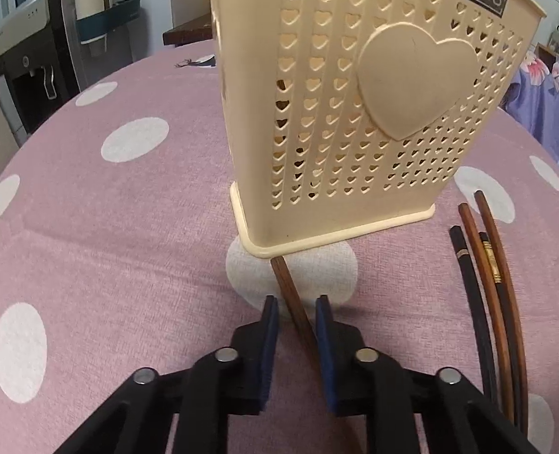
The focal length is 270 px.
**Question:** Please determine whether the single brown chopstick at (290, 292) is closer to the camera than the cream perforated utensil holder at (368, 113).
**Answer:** No

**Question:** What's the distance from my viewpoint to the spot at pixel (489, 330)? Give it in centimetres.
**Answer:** 11.3 cm

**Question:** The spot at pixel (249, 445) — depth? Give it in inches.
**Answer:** 3.5 in

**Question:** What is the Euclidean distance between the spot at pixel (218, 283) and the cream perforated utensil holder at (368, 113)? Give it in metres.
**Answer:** 0.106 m

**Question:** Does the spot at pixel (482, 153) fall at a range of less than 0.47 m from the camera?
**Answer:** Yes

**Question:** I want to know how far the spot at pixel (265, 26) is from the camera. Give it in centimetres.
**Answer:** 5.5 cm

